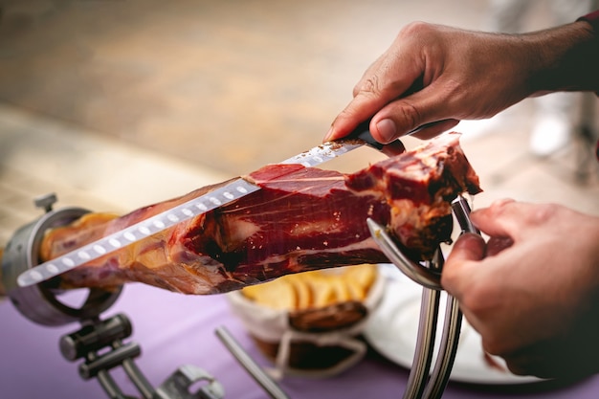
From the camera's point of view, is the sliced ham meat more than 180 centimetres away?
no
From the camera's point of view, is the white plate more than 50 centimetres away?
yes
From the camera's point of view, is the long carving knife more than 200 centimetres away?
no
